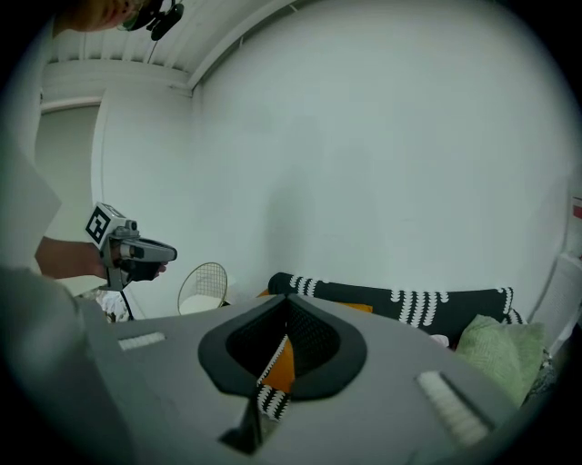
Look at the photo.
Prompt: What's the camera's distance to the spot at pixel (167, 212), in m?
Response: Roughly 1.01 m from the viewpoint.

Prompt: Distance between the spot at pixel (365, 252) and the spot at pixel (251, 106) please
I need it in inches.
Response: That's roughly 47 in.

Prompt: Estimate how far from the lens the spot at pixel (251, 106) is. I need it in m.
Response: Its depth is about 0.76 m.

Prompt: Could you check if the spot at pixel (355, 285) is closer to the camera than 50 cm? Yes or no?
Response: no

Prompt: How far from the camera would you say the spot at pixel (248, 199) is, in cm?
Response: 98 cm.

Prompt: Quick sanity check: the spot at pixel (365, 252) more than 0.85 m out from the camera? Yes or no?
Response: no

